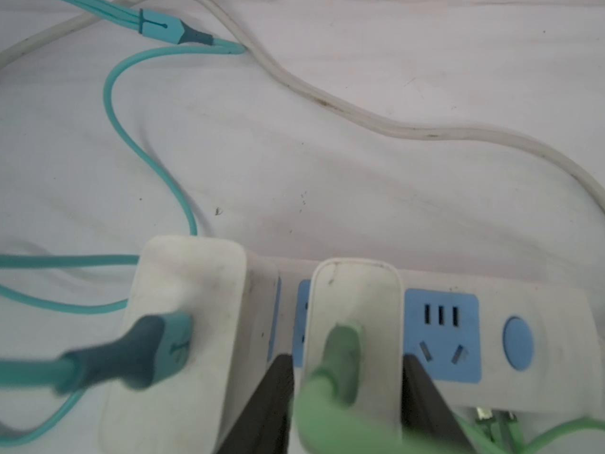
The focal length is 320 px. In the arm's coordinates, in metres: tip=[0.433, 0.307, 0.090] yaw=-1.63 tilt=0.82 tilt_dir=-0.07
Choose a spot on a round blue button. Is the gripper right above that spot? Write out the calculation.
Round blue button: pixel (517, 343)
Spot straight below the gripper: (347, 378)
Offset right in the picture ≈ 0.075 m
Offset up in the picture ≈ 0.007 m
Picture right, in the arm's axes = (cos(yaw), sin(yaw)) = (cos(-1.63), sin(-1.63)) = (-0.059, -0.998)
Picture up, in the arm's axes = (-sin(yaw), cos(yaw)) = (0.998, -0.059)
Move = offset right × picture right + offset up × picture up = 0.075 × (-0.059, -0.998) + 0.007 × (0.998, -0.059) = (0.003, -0.075) m
New position = tip + move = (0.433, 0.307) + (0.003, -0.075) = (0.436, 0.232) m
Length of the move = √(0.003² + (-0.075)²) = 0.075 m
Lined up (within 0.02 m)? 0.075 ≥ 0.02, so no
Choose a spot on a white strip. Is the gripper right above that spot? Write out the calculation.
White strip: pixel (541, 307)
Spot straight below the gripper: (347, 378)
Offset right in the picture ≈ 0.088 m
Offset up in the picture ≈ 0.021 m
Picture right, in the arm's axes = (cos(yaw), sin(yaw)) = (cos(-1.63), sin(-1.63)) = (-0.059, -0.998)
Picture up, in the arm's axes = (-sin(yaw), cos(yaw)) = (0.998, -0.059)
Move = offset right × picture right + offset up × picture up = 0.088 × (-0.059, -0.998) + 0.021 × (0.998, -0.059) = (0.016, -0.089) m
New position = tip + move = (0.433, 0.307) + (0.016, -0.089) = (0.449, 0.218) m
Length of the move = √(0.016² + (-0.089)²) = 0.090 m
Lined up (within 0.02 m)? 0.090 ≥ 0.02, so no
